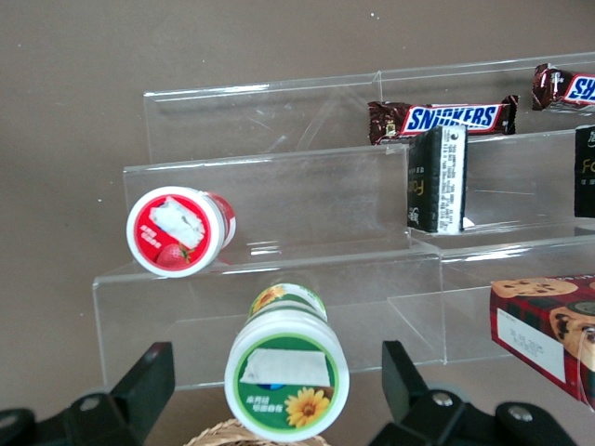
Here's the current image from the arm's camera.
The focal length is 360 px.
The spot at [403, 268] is 0.143 meters above the work surface.
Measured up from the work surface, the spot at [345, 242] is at 0.080 meters.
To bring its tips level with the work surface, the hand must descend 0.231 meters.
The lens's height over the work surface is 0.383 meters.
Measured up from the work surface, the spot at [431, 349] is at 0.143 meters.
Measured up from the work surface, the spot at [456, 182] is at 0.142 meters.
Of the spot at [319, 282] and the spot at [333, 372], the spot at [319, 282] is lower.
